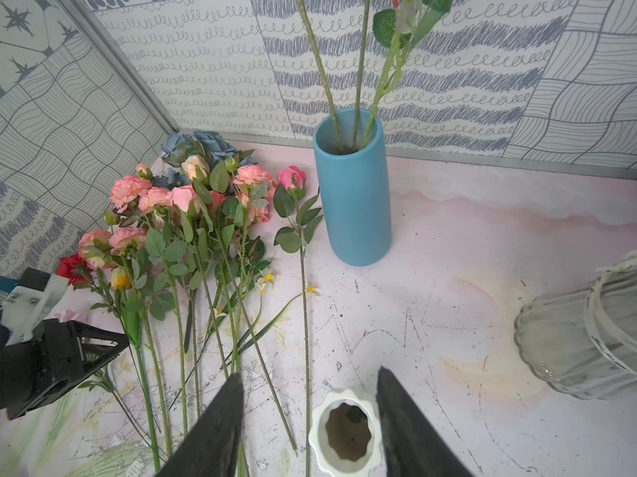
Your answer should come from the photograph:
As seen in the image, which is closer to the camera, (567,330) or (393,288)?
(567,330)

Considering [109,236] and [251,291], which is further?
[109,236]

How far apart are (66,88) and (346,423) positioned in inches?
29.56

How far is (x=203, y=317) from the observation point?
445 mm

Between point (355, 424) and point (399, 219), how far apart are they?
0.319 meters

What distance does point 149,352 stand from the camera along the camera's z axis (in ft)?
1.437

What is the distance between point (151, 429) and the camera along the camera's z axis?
0.379 m

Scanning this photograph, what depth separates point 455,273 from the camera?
0.400 meters

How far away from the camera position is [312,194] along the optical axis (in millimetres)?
519

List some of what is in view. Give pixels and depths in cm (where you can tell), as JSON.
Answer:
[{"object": "white ribbed vase", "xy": [345, 434], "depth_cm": 20.1}, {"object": "glass vase", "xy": [589, 330]}, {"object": "blue vase", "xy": [354, 198], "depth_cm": 29.5}]

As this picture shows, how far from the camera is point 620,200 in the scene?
40.1cm

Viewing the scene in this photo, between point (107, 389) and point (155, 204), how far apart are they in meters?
0.288

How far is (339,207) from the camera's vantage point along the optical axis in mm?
314

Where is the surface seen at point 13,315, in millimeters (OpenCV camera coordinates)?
(-355, 84, 295)

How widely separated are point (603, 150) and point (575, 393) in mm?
345

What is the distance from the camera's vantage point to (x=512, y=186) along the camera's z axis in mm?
444

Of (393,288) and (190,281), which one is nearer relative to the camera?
(393,288)

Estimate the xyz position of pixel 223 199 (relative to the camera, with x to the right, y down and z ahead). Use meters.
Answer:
(-0.175, -0.067, 0.481)
